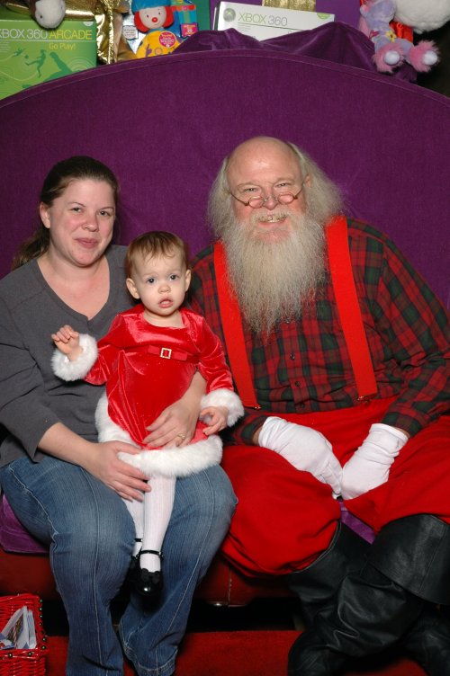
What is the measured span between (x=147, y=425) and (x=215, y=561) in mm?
416

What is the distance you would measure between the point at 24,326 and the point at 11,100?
1.05 metres

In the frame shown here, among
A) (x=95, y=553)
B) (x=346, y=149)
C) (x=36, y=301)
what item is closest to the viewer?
(x=95, y=553)

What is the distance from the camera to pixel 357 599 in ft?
6.39

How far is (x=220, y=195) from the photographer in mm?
2666

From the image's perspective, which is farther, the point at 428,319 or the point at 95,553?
the point at 428,319

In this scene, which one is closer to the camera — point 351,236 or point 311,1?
point 351,236

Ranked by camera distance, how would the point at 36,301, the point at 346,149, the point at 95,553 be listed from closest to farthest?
the point at 95,553 → the point at 36,301 → the point at 346,149

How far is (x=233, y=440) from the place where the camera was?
245cm

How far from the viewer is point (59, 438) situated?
2.04 metres

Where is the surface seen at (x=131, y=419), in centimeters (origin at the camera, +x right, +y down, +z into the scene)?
(-24, 21, 209)

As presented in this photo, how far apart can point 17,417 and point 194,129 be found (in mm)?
1291

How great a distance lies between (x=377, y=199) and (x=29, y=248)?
1.26 m

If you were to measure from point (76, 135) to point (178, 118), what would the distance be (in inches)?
14.5

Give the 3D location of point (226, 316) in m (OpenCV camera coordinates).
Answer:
(0.00, -0.07, 2.50)

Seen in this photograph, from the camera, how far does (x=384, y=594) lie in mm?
1938

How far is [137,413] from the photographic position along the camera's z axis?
82.4 inches

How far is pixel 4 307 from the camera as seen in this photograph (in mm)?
2197

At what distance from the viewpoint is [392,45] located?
3.09m

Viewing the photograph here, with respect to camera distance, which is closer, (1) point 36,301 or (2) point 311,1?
(1) point 36,301

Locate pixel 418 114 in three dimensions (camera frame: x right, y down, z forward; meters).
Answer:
(0.70, -0.81, 2.89)

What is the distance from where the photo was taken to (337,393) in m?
2.44

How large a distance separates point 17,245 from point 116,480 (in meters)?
1.12
